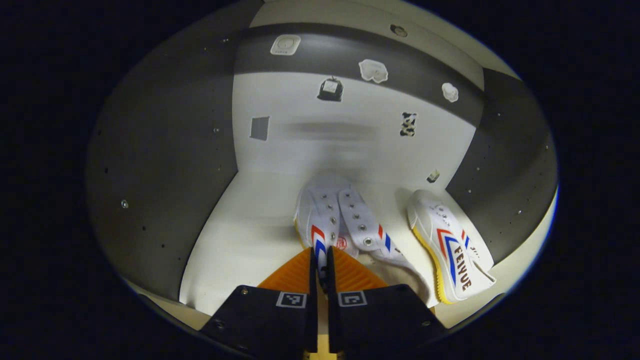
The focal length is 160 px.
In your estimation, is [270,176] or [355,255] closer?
[355,255]

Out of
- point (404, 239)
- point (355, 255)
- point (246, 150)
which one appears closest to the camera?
point (355, 255)

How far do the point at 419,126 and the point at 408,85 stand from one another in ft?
0.293

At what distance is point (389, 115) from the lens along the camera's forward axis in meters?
0.225

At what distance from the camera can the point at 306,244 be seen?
0.468 feet

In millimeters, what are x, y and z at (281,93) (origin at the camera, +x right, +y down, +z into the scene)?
(-58, -149, 200)

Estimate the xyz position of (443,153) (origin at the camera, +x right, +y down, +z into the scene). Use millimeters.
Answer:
(273, -69, 274)

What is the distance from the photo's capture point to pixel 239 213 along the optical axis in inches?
7.81

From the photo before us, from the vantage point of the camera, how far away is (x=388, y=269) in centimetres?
12.6

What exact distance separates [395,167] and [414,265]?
8.62 inches

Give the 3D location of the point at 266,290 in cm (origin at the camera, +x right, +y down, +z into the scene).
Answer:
(-2.9, 6.7, 6.3)

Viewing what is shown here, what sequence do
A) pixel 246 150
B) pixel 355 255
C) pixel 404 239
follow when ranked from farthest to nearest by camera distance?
1. pixel 246 150
2. pixel 404 239
3. pixel 355 255

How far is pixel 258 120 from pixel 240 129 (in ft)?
0.124

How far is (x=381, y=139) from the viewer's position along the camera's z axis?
258mm

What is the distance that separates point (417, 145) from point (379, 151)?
8.5 centimetres

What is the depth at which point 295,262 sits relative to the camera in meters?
0.109

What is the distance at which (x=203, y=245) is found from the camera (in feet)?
0.462

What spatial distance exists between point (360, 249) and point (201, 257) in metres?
0.180

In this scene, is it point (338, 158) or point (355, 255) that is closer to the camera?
point (355, 255)

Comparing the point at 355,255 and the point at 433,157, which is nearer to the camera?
the point at 355,255

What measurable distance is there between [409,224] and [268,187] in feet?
0.801

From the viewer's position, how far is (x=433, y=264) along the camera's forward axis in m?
0.151

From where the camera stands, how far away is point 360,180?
1.056 ft
